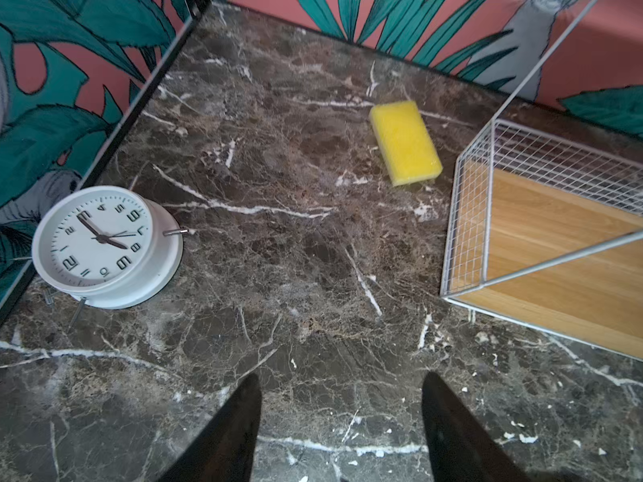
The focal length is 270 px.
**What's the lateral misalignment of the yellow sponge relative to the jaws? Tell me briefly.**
Something like 9.1 cm to the right.

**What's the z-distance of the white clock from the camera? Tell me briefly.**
26.1 cm or so.

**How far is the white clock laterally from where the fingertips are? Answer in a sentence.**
I'd say 22.9 cm to the left.

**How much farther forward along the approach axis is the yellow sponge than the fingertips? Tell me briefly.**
About 32.0 cm along the axis.

